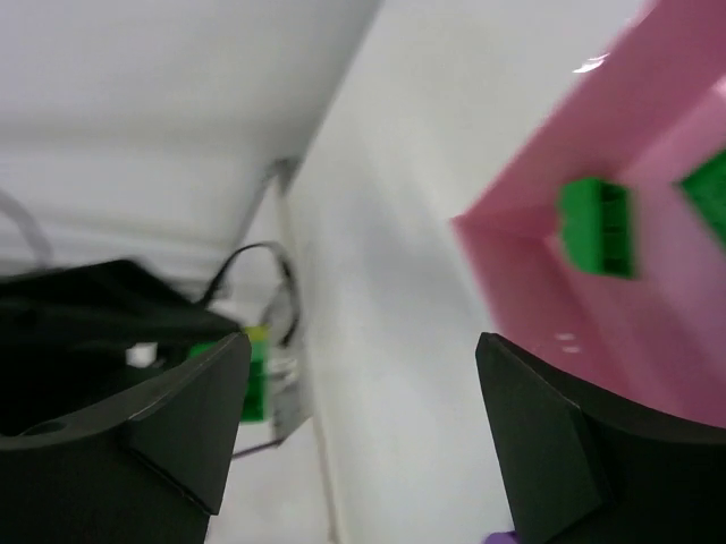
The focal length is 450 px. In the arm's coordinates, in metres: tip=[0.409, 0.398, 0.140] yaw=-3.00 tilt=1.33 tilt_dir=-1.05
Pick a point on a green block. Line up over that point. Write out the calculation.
Green block: pixel (593, 206)
Going straight down, the gripper lands at: (575, 357)
Offset right in the image: about 0.023 m
Offset up in the image: about 0.068 m
Image right, in the arm's axes = (cos(yaw), sin(yaw)) = (cos(-3.00), sin(-3.00)) = (-0.990, -0.141)
Image up, in the arm's axes = (-sin(yaw), cos(yaw)) = (0.141, -0.990)
Move = offset right * image right + offset up * image up = 0.023 * (-0.990, -0.141) + 0.068 * (0.141, -0.990) = (-0.013, -0.071) m
Target = tip + move = (0.409, 0.398) + (-0.013, -0.071) = (0.396, 0.327) m
Length of the move = sqrt((-0.013)^2 + (-0.071)^2) = 0.072 m
Lined up already (within 0.02 m)? 0.072 >= 0.02, so no
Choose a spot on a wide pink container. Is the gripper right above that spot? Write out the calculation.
Wide pink container: pixel (643, 118)
Going straight down, the gripper lands at: (575, 357)
Offset right in the image: about 0.048 m
Offset up in the image: about 0.104 m
Image right, in the arm's axes = (cos(yaw), sin(yaw)) = (cos(-3.00), sin(-3.00)) = (-0.990, -0.141)
Image up, in the arm's axes = (-sin(yaw), cos(yaw)) = (0.141, -0.990)
Move = offset right * image right + offset up * image up = 0.048 * (-0.990, -0.141) + 0.104 * (0.141, -0.990) = (-0.033, -0.110) m
Target = tip + move = (0.409, 0.398) + (-0.033, -0.110) = (0.376, 0.288) m
Length of the move = sqrt((-0.033)^2 + (-0.110)^2) = 0.115 m
Lined up (within 0.02 m)? 0.115 >= 0.02, so no
